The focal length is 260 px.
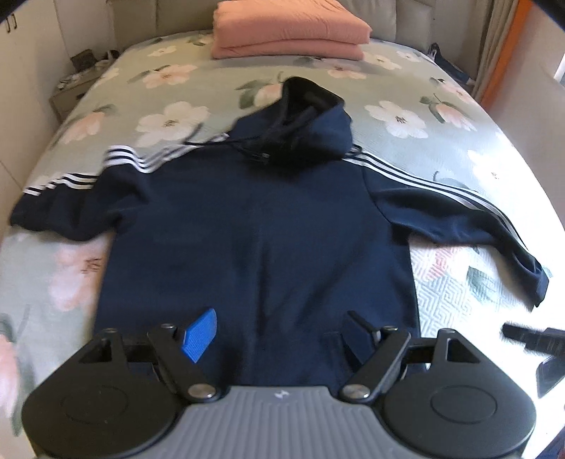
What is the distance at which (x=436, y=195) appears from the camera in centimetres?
45.1

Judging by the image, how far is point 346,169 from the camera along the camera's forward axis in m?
0.49

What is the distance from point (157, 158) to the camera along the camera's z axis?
486 mm

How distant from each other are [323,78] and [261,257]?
2.251 ft

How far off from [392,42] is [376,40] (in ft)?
0.44

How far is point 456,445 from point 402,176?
0.55 meters

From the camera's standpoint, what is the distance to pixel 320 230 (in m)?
0.42

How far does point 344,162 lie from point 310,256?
8.87 inches

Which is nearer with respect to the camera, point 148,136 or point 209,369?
point 209,369

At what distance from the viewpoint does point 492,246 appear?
1.460ft

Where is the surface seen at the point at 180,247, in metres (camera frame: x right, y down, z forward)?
(-0.157, -0.004, 0.389)

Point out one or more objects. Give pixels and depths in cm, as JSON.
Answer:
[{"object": "hoodie", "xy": [261, 240], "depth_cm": 40.3}]

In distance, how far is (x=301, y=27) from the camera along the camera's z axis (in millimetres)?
712

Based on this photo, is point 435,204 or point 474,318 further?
point 435,204

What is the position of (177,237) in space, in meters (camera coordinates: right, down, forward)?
(-0.166, -0.021, 0.397)

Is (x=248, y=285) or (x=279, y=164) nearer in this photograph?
(x=248, y=285)

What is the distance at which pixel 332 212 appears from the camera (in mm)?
438

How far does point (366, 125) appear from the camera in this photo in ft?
1.98
